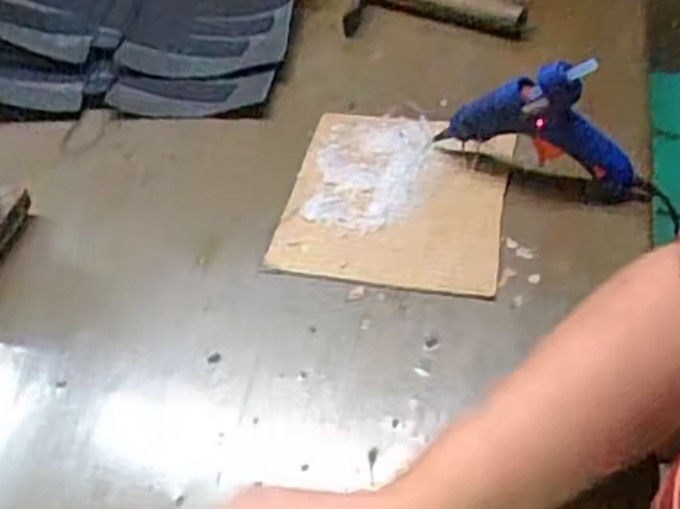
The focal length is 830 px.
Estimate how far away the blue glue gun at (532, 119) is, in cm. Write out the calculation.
Endpoints: (443, 128), (637, 184)
True size ~ 14.3 cm
Size in the image = sqrt((637 - 443)**2 + (184 - 128)**2) = 202 px
Depth = focal length * true size / size in the image = 830 * 14.3 / 202 = 58.8 cm
